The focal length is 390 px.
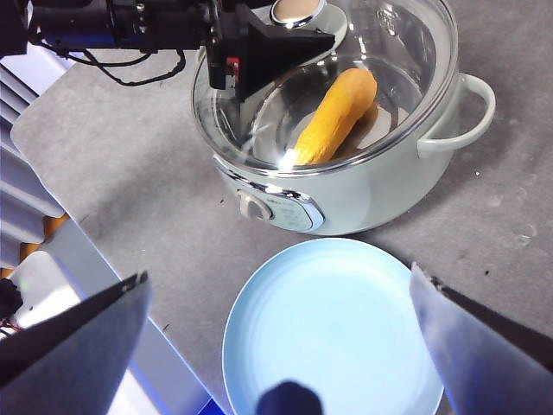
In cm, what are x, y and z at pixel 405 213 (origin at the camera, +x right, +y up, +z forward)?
(12.5, -0.8, 40.0)

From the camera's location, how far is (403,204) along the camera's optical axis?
1.174 ft

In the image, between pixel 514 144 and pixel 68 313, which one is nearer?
pixel 68 313

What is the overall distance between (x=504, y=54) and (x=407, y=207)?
234 mm

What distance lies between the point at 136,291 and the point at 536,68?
1.570ft

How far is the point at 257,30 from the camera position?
29.3 cm

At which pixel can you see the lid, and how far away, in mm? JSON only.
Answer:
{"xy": [380, 52], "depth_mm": 418}

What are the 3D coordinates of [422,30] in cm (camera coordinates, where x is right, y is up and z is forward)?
(12.5, 15.7, 35.0)

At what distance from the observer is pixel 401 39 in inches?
15.19

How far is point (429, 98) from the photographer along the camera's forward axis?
0.299 meters

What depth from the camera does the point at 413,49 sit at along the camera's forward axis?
1.240ft

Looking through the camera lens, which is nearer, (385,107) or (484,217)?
(484,217)

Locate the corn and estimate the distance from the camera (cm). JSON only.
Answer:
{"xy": [336, 117], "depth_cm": 37.9}

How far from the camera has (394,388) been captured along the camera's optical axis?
329mm

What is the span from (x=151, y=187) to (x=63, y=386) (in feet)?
1.579

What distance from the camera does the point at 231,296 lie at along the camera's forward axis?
1.386 ft

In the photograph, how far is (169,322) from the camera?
431 mm

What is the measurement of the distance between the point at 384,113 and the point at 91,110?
0.491 metres

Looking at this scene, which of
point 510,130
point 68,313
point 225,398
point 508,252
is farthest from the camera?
point 510,130
